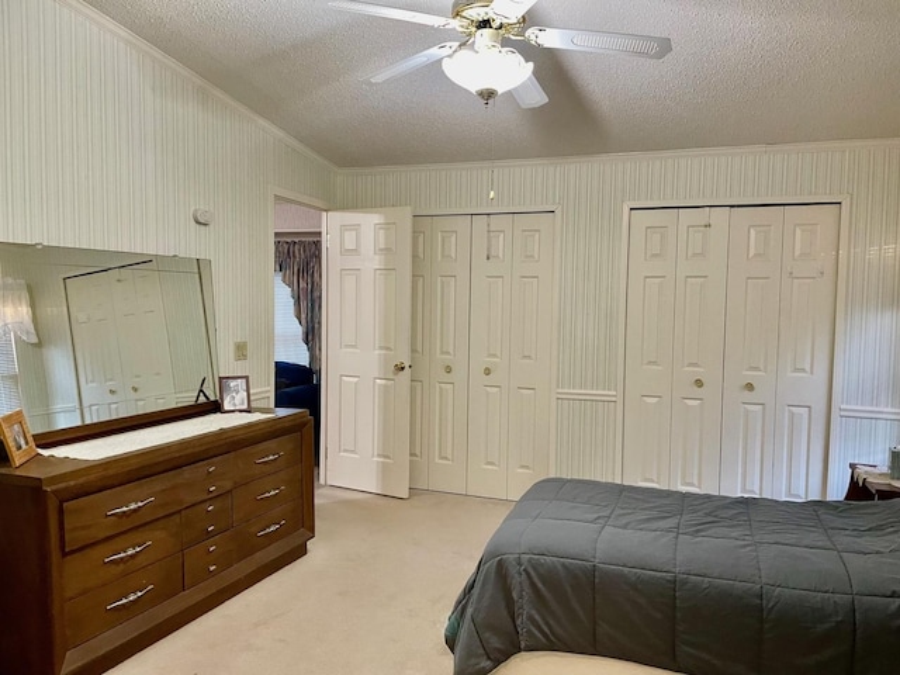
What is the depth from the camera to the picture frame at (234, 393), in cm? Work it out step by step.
Opposite edges: (234, 375), (234, 412)
Physical size parallel to the image plane ≈ 19.6 cm
Size in the image = 412 − 375 = 37 px
Focal length ≈ 600 px
Distance from the camera = focal length × physical size / size in the image = 600 × 19.6 / 37 = 317.8 cm
